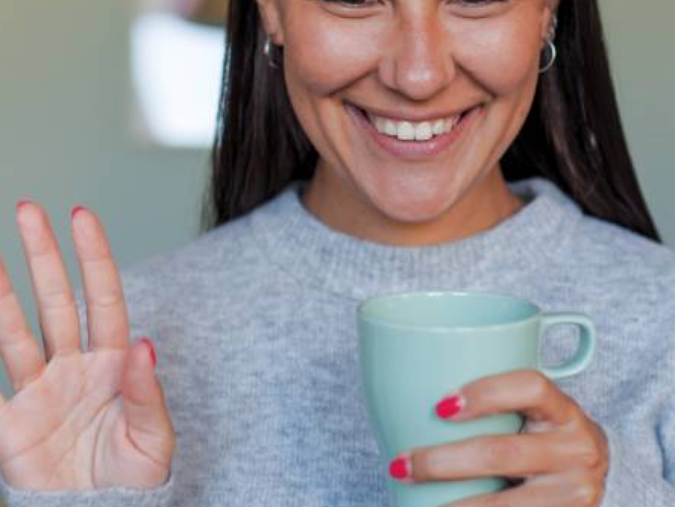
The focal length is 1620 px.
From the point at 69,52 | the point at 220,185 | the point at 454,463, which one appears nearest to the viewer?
the point at 454,463

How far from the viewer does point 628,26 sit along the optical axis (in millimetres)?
3485

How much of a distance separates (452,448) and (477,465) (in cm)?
2

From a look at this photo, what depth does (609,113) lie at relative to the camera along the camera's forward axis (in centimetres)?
136

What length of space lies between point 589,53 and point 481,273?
0.66ft

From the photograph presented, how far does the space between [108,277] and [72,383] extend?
0.07 metres

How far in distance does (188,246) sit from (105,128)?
218 cm

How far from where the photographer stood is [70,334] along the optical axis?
3.47 feet

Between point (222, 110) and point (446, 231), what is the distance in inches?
9.3

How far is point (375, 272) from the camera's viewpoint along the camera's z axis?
4.29 feet

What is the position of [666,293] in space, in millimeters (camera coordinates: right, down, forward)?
(254, 31, 1240)

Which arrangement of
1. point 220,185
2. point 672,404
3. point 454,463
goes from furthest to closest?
1. point 220,185
2. point 672,404
3. point 454,463

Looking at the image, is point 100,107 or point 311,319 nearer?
point 311,319

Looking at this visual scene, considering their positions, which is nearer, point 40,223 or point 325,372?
point 40,223

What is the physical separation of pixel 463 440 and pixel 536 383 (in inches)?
2.2

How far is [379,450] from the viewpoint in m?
1.14

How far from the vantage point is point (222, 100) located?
1409mm

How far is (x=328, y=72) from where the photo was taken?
1156 millimetres

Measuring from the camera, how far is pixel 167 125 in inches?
139

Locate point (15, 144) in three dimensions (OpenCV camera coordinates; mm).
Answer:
(-684, -233, 3556)

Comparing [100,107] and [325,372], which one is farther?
[100,107]

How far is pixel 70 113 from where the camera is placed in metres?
3.55

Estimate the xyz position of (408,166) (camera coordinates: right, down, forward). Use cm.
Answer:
(5, -6, 120)
